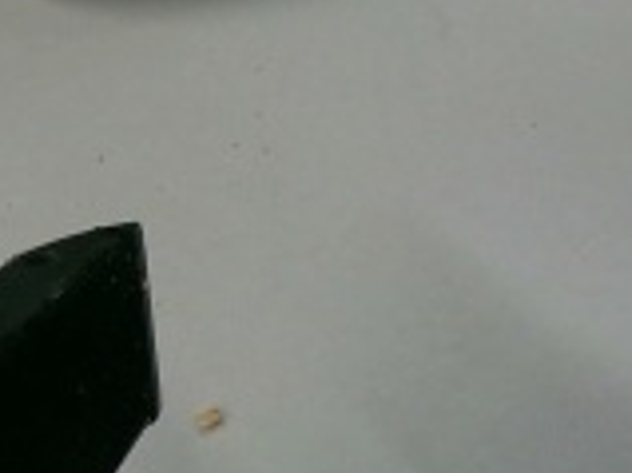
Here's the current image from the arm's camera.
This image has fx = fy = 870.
**When you look at this photo, can you tell me which of the two, pixel (113, 196) or pixel (109, 260), is positioned farther away from the camera that took it?**
pixel (113, 196)

**between pixel (5, 89) and pixel (212, 280) which is further from camera**
pixel (5, 89)

**How much distance separates the camera from pixel (180, 61)?**
approx. 193 mm

**depth of pixel (220, 180)**
approx. 169 mm

**So how far away from us is pixel (391, 160) in this picture?**
approx. 156 mm

